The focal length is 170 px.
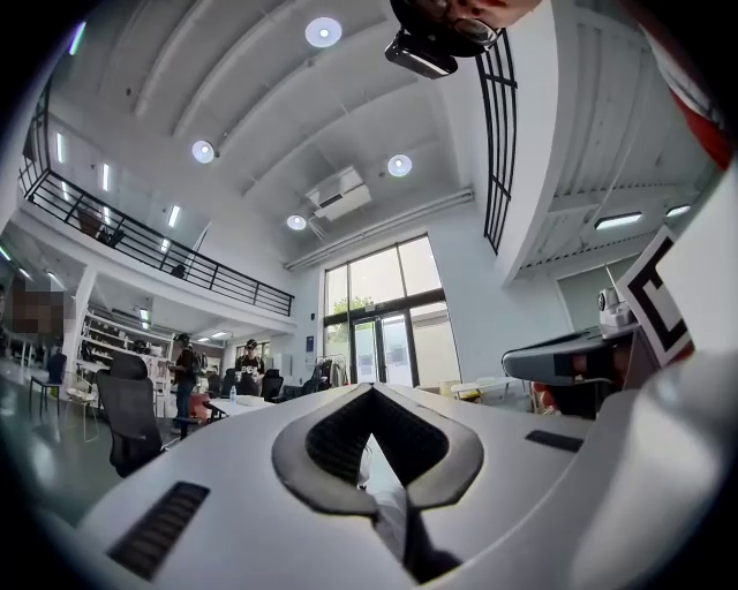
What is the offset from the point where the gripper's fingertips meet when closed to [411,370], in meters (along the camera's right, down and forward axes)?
(0.988, 1.732, 3.914)

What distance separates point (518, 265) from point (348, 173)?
4.16 metres

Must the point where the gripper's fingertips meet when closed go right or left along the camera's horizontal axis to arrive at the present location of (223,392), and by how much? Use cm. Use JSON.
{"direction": "left", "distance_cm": 324.6}

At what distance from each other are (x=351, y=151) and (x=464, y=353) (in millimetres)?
5660

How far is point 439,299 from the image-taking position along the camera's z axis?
4.15 m

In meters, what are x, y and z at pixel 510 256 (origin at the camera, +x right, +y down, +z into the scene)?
(2.421, -0.718, 2.506)

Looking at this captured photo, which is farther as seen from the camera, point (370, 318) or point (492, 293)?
point (370, 318)

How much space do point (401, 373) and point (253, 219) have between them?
661.5 centimetres

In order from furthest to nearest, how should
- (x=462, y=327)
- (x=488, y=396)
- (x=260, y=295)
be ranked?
(x=260, y=295) > (x=462, y=327) > (x=488, y=396)

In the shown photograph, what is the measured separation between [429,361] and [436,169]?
17.333 ft

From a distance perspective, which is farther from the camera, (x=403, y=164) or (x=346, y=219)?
(x=346, y=219)

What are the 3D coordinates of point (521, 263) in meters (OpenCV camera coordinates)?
(2.656, -0.605, 2.467)

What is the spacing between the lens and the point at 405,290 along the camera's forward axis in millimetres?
4645

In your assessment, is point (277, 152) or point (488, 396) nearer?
point (488, 396)

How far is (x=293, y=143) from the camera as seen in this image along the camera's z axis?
344.0 cm

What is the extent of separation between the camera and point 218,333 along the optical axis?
501.0 cm

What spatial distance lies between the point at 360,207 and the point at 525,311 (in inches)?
214.56

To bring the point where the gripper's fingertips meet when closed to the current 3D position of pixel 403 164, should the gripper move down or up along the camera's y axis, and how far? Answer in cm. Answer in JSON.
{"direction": "up", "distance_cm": 305.3}

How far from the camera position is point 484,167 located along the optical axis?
266.0cm

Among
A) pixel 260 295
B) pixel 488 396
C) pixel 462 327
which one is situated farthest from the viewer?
pixel 260 295

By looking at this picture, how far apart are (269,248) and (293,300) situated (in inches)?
79.84

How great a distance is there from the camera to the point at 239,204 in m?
4.49

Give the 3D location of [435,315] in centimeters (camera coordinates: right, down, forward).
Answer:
(161.2, 43.6, 416.5)

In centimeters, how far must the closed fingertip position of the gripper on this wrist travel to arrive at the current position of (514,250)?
330.6

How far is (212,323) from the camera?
4.61 meters

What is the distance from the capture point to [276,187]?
445.3 cm

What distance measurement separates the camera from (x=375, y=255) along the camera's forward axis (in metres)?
5.47
